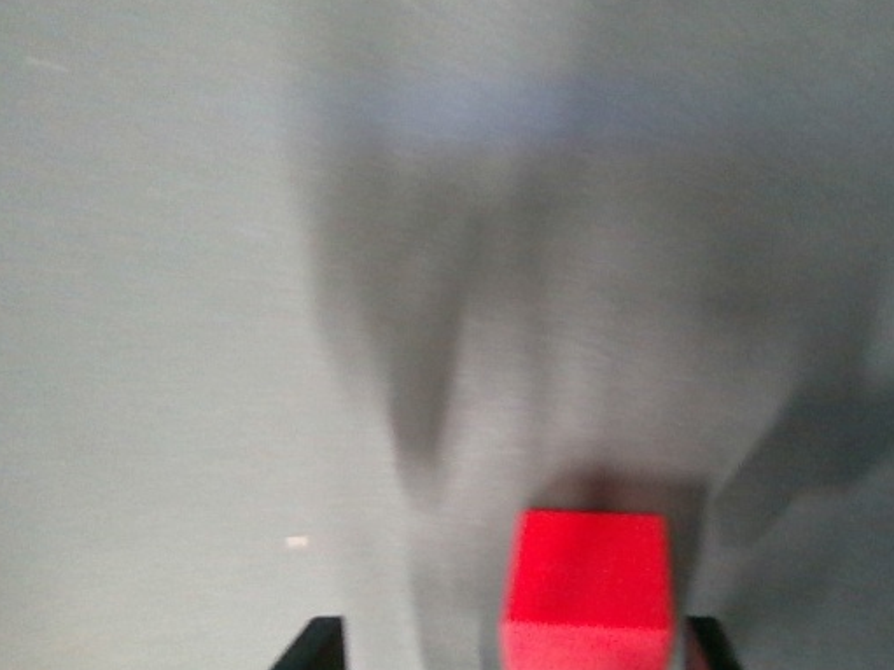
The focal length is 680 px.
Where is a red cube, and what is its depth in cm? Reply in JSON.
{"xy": [588, 602], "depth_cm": 14.0}
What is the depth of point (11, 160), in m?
0.134
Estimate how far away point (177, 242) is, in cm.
14.0
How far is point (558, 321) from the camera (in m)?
0.139
